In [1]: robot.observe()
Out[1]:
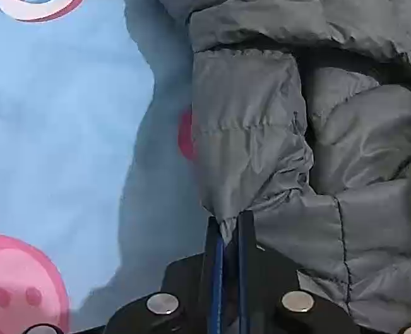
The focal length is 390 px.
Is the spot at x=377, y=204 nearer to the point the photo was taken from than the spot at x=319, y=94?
Yep.

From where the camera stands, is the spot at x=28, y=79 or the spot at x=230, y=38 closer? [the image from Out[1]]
spot at x=230, y=38

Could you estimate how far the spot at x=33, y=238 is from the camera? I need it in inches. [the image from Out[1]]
6.7

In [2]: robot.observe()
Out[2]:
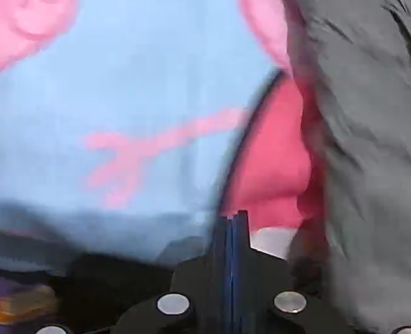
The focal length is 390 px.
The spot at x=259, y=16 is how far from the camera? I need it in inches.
7.6

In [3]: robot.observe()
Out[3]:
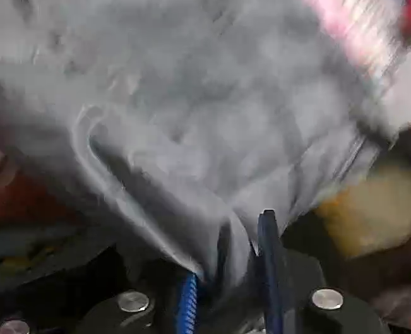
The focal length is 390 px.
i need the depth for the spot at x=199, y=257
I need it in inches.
3.8

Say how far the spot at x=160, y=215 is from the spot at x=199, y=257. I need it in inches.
0.6

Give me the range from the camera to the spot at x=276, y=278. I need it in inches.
3.3

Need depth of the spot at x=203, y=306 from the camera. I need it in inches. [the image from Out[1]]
3.4

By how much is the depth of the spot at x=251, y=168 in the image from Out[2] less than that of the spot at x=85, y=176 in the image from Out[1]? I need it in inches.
1.0

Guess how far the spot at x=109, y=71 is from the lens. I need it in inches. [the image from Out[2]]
6.7

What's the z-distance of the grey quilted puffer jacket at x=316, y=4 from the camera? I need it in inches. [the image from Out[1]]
6.2

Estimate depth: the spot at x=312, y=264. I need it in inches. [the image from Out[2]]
6.4

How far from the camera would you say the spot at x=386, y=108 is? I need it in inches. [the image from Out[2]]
6.7

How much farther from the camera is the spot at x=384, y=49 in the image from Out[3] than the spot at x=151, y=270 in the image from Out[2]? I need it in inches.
22.2

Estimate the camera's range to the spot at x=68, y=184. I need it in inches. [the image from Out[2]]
6.2

